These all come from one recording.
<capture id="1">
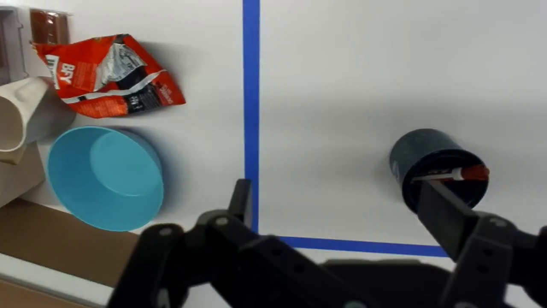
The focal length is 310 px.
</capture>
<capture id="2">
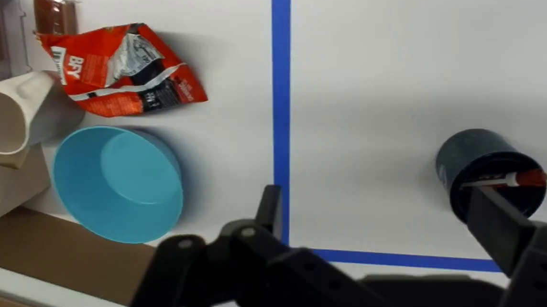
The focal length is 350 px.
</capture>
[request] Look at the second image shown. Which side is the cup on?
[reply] Right
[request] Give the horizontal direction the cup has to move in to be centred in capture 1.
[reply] Left
